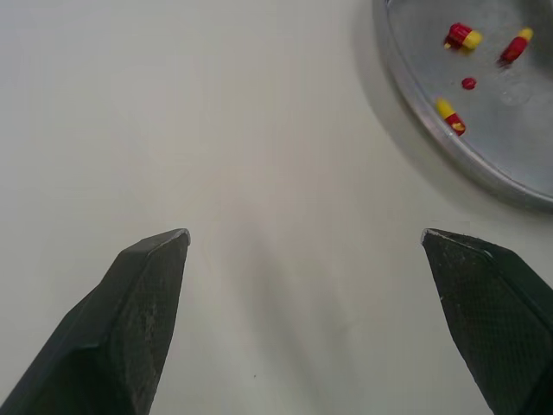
Operator: Looking at this photo, what's the depth of point 346,190? Measure in mm.
Robot: 163
Operator: Depth of point 532,124 from the viewer? Measure in mm.
Robot: 171
Operator: So how far away from us is point 219,277 in this picture? Measure in mm.
Robot: 155
Operator: Straight-line distance, point 532,124 to point 391,186? Measure in mm.
Robot: 82
